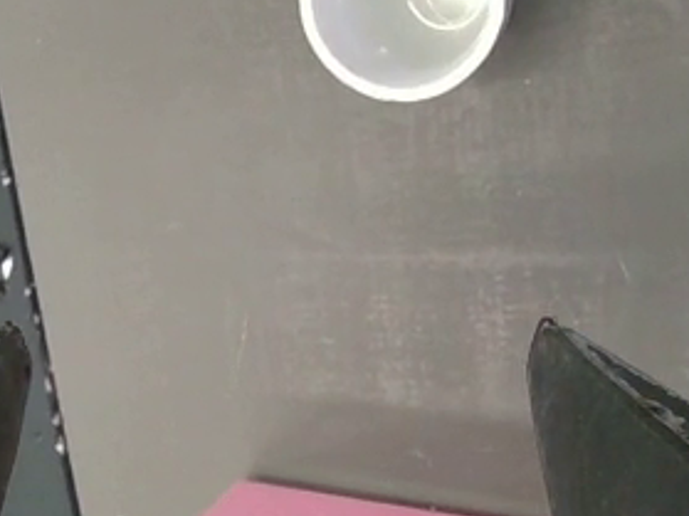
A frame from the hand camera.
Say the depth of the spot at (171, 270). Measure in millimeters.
About 294 mm from the camera.
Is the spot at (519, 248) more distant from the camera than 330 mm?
Nope
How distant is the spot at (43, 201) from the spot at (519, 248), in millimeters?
That's roughly 152 mm.
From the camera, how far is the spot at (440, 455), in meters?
Depth: 0.277 m.
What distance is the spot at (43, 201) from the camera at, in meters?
About 0.305 m.
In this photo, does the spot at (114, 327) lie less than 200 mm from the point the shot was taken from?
Nope
